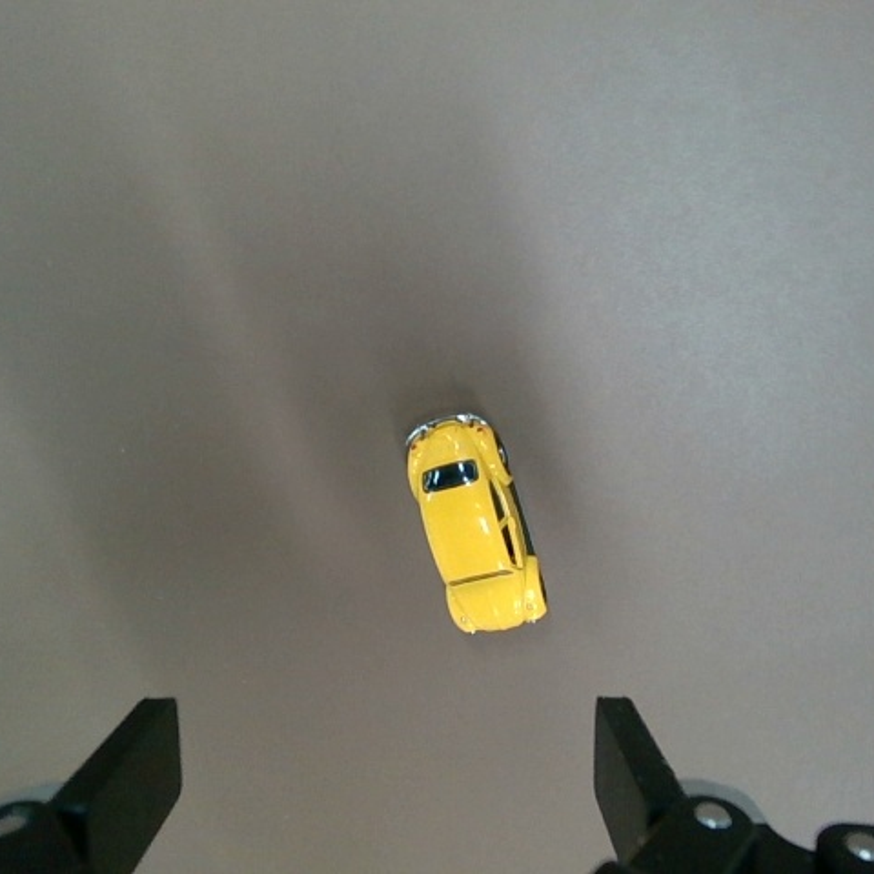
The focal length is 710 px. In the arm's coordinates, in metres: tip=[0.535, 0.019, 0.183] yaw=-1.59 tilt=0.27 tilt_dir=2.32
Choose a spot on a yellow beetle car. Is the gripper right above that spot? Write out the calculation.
Yellow beetle car: pixel (457, 465)
Going straight down, the gripper lands at: (479, 489)
Offset right in the image ≈ -0.010 m
Offset up in the image ≈ 0.010 m
Image right, in the arm's axes = (cos(yaw), sin(yaw)) = (cos(-1.59), sin(-1.59)) = (-0.019, -1.000)
Image up, in the arm's axes = (-sin(yaw), cos(yaw)) = (1.000, -0.019)
Move = offset right × image right + offset up × image up = -0.010 × (-0.019, -1.000) + 0.010 × (1.000, -0.019) = (0.010, 0.010) m
Target = tip + move = (0.535, 0.019) + (0.010, 0.010) = (0.545, 0.029) m
Length of the move = √(0.010² + 0.010²) = 0.014 m
Lined up (within 0.02 m)? 0.014 < 0.02, so yes
